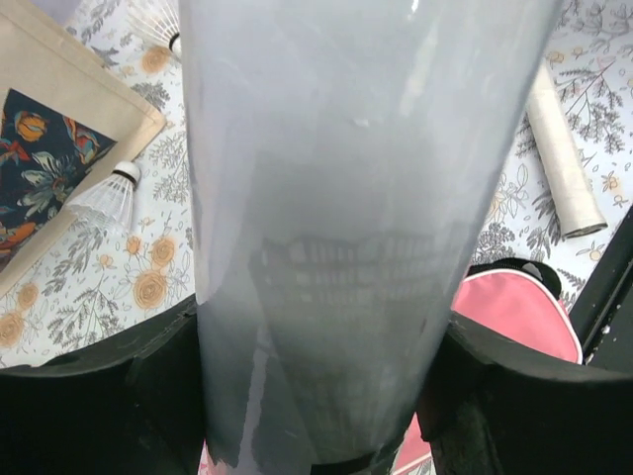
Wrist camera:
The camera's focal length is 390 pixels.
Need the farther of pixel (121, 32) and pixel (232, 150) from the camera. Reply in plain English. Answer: Pixel (121, 32), by depth.
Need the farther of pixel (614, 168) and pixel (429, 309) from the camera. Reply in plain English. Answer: Pixel (614, 168), by depth.
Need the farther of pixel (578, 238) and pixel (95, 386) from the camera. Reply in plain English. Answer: Pixel (578, 238), by depth.
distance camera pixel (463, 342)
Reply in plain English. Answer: Pixel (463, 342) sits about 9.0 centimetres away.
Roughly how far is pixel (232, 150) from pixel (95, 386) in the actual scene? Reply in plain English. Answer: They're about 4.6 centimetres apart.
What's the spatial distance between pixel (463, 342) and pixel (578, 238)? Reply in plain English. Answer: Looks like 28.8 centimetres.
